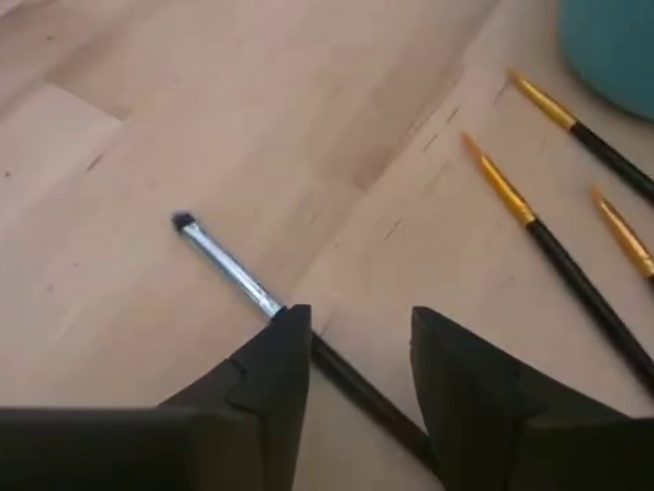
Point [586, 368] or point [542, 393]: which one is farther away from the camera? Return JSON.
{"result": "point [586, 368]"}

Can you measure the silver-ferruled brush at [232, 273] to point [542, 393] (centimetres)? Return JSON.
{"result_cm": 9.0}

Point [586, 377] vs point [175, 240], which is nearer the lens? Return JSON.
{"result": "point [586, 377]"}

